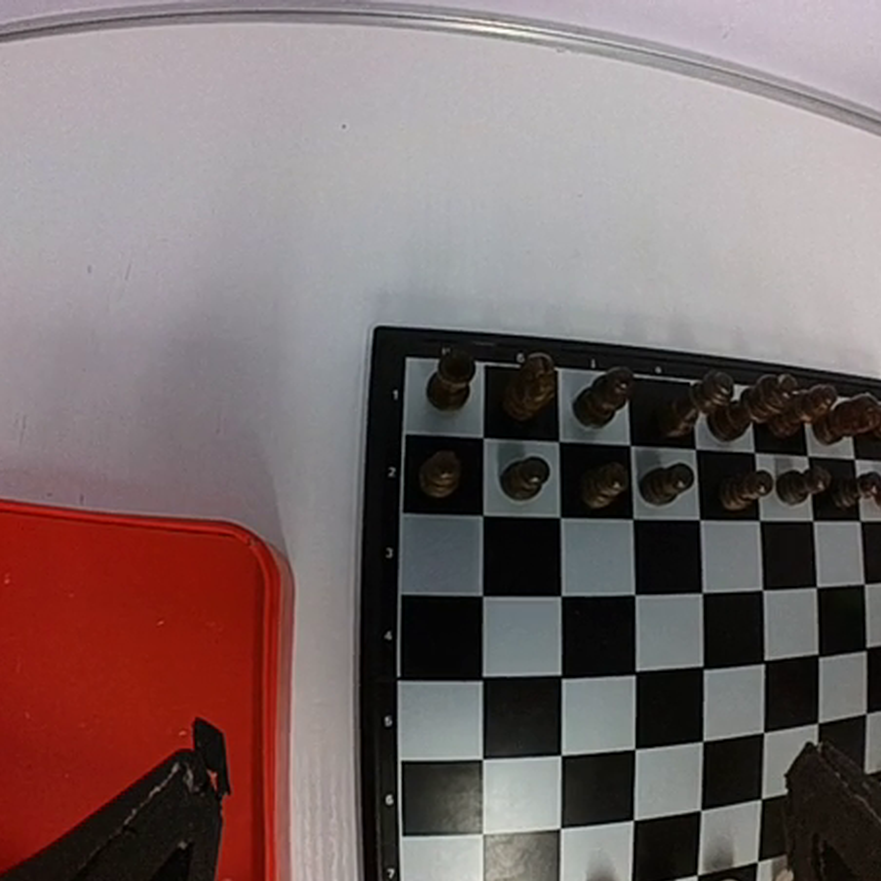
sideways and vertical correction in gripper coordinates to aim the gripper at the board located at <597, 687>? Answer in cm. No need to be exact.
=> Move the gripper 4 centimetres right and 10 centimetres down.
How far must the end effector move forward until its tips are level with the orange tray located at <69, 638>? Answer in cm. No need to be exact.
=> About 11 centimetres along the axis.
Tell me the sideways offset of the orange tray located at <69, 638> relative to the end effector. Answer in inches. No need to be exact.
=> Something like 7 inches left.
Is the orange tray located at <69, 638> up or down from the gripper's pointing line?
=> Go down.
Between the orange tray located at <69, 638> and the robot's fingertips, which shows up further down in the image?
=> The robot's fingertips are further down in the image.
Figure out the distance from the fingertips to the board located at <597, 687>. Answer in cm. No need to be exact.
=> approx 17 centimetres
